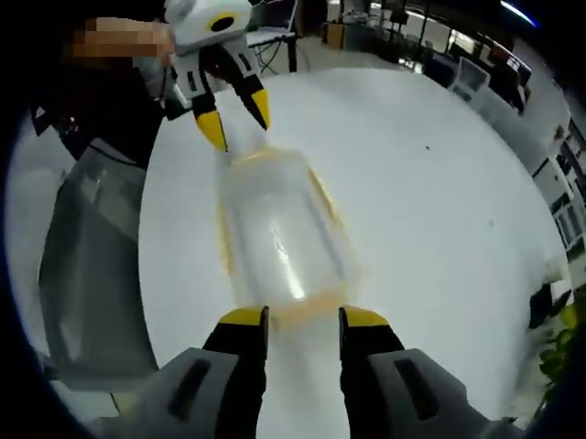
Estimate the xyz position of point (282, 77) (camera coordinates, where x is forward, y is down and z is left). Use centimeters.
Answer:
(50.9, -48.1, 6.1)

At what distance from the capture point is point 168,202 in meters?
0.28

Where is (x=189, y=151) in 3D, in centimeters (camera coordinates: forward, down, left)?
(34.2, -15.0, 23.4)

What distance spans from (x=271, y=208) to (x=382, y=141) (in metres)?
0.25

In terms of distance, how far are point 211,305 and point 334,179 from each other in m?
0.24

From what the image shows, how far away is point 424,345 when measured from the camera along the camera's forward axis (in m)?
0.17

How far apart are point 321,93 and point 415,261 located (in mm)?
454

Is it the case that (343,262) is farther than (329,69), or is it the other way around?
(329,69)

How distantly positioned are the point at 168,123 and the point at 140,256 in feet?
1.38

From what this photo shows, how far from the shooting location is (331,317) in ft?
0.65

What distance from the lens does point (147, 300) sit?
20.4cm

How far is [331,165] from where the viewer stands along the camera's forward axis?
29.9 centimetres

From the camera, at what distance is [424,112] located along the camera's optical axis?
0.41 m

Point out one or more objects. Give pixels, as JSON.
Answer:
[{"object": "chair", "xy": [92, 265]}]

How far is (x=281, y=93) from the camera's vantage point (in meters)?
0.44

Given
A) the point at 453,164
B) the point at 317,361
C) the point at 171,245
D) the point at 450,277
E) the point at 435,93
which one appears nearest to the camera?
the point at 317,361

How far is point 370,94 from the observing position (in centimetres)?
43.4

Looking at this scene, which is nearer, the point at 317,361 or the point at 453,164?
the point at 317,361
